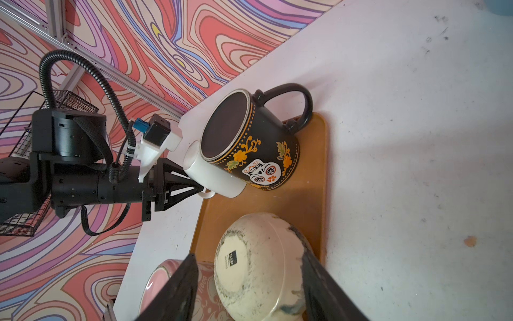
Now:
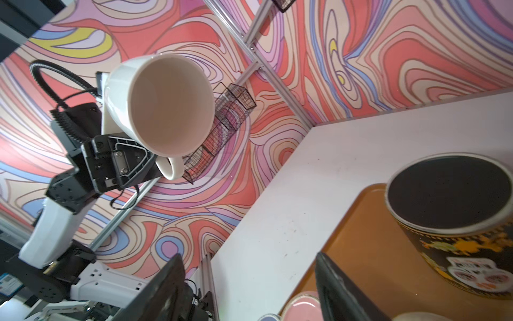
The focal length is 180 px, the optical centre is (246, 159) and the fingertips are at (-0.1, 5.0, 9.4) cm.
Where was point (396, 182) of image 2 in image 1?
[205, 132]
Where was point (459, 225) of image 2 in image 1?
[229, 143]
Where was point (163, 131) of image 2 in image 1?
out of view
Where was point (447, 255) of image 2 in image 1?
[241, 170]
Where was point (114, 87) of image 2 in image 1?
out of view
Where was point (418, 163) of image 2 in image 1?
[215, 110]
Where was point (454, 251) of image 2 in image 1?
[239, 165]
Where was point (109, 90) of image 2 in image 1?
out of view
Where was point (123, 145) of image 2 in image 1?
out of view
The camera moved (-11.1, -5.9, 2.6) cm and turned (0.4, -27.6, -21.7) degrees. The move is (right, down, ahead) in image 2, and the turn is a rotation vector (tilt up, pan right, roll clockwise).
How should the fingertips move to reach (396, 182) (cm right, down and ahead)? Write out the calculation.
Same point in image 1: (205, 132)
Lens distortion: small
Corrected for the turn = (205, 132) rotated by (-0.4, 27.6, 21.7) degrees = (305, 136)
Parallax in x = 305 − 396 = -91 px
Pixels from centre = 305 − 246 = 59 px
Depth = (focal length × move right − pixels from centre × move ahead) ÷ parallax = (180 × (-11.1) − 59 × 2.6) ÷ (-91) = (-1998 − 153.4) ÷ (-91) = -2151.4 ÷ (-91) = 23.6 cm
Right of the camera ≈ 19.9 cm
Down from the camera ≈ 2.8 cm
Offset = (right, down, depth) − fingertips = (19.9, 2.8, 23.6) − (-0.1, 5.0, 9.4) = (20.0, -2.2, 14.2) cm
If I closed now, would that point be between the fingertips? no
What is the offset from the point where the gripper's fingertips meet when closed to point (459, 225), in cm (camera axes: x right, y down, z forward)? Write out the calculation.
Same point in image 1: (229, 143)
Lens distortion: small
Corrected for the turn = (229, 143) rotated by (-0.4, 27.6, 21.7) degrees = (325, 155)
Parallax in x = 325 − 459 = -134 px
Pixels from centre = 325 − 246 = 79 px
Depth = (focal length × move right − pixels from centre × move ahead) ÷ parallax = (180 × (-11.1) − 79 × 2.6) ÷ (-134) = (-1998 − 205.4) ÷ (-134) = -2203.4 ÷ (-134) = 16.4 cm
Right of the camera ≈ 19.5 cm
Down from the camera ≈ 5.6 cm
Offset = (right, down, depth) − fingertips = (19.5, 5.6, 16.4) − (-0.1, 5.0, 9.4) = (19.6, 0.6, 7.0) cm
If I closed now, would that point be between the fingertips? no
